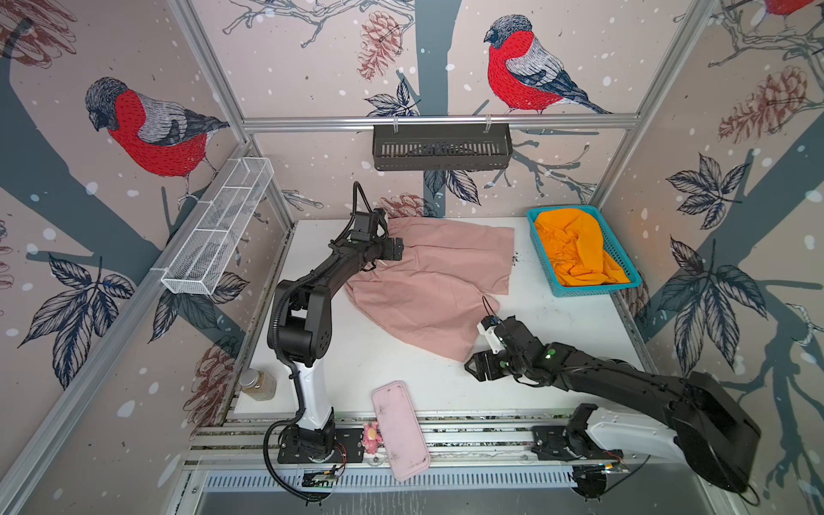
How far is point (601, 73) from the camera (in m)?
0.854
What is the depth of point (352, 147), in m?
1.023
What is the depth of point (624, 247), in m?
1.010
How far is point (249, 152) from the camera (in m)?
0.965
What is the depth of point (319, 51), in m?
0.823
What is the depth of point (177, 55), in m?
0.734
